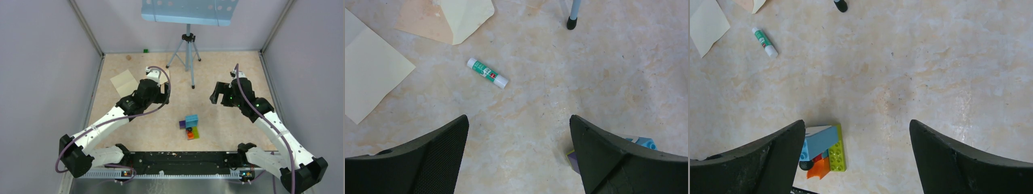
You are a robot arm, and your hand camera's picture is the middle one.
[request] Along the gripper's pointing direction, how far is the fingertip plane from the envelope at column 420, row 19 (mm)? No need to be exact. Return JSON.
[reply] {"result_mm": 249}
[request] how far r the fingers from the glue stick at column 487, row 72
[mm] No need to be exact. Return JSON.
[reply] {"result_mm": 193}
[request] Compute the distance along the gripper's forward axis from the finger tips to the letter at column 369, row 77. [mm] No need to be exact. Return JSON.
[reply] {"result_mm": 148}
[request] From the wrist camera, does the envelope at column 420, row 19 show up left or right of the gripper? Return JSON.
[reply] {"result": "left"}
